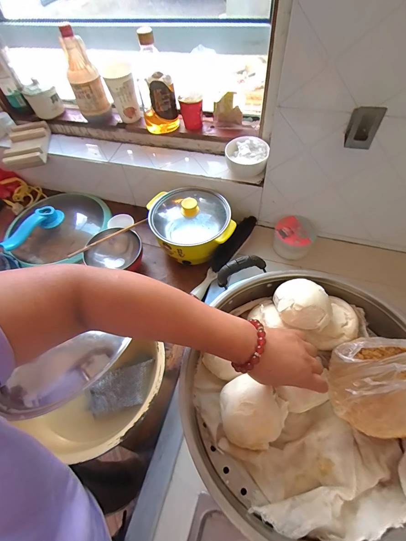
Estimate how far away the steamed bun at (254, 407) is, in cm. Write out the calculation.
Edge pixels: (246, 374), (246, 449)
Real span ≈ 10.3 cm
Span in the image = 449 - 374 = 75 px
Focal length ≈ 260 px
Distance from the camera = focal length × real span / span in the image = 260 × 10.3 / 75 = 35.7 cm
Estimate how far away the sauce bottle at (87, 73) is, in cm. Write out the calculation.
Edge pixels: (63, 23), (101, 122)
Real span ≈ 29.1 cm
Span in the image = √((101 - 63)² + (122 - 23)²) = 106 px
Distance from the camera = focal length × real span / span in the image = 260 × 29.1 / 106 = 71.4 cm
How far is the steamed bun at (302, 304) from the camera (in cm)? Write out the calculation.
Edge pixels: (274, 304), (330, 304)
Real span ≈ 8.6 cm
Span in the image = 330 - 274 = 56 px
Distance from the camera = focal length × real span / span in the image = 260 × 8.6 / 56 = 39.9 cm
